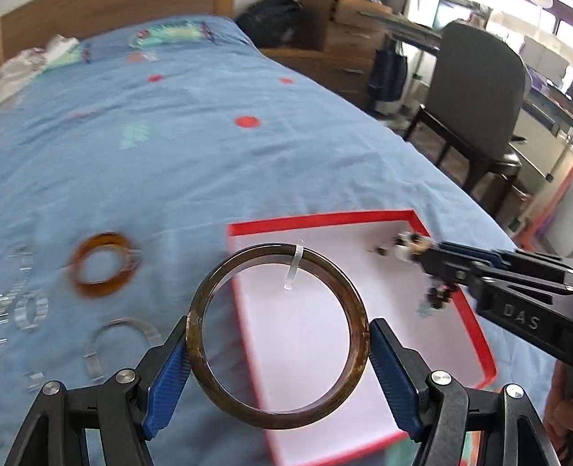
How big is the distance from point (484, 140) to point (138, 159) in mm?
1041

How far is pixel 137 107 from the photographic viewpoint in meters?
0.47

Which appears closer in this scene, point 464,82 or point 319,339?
point 319,339

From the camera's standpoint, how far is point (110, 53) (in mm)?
809

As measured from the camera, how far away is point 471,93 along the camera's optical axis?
73.5cm

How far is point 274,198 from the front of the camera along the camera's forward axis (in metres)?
0.33

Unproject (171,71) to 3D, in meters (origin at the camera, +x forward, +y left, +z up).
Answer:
(0.645, 0.323, 0.465)

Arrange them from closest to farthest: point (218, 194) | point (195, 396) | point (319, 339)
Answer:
1. point (195, 396)
2. point (319, 339)
3. point (218, 194)

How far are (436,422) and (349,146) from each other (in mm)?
430

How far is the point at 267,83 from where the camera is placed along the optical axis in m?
0.63

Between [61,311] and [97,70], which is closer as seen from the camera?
[61,311]

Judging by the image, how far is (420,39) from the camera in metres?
0.99

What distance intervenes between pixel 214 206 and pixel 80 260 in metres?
0.16

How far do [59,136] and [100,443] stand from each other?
534mm

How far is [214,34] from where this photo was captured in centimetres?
98.2

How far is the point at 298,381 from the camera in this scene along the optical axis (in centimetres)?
19.9

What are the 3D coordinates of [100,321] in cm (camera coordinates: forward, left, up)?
(19.6, 16.6, -7.6)

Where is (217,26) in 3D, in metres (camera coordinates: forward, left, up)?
(1.020, 0.321, 0.991)

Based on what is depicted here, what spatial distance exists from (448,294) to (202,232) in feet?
0.76

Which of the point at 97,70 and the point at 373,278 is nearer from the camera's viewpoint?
the point at 373,278

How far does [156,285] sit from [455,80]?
1.11 m

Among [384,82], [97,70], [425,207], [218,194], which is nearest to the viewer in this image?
[218,194]

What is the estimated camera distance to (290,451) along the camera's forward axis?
0.15m
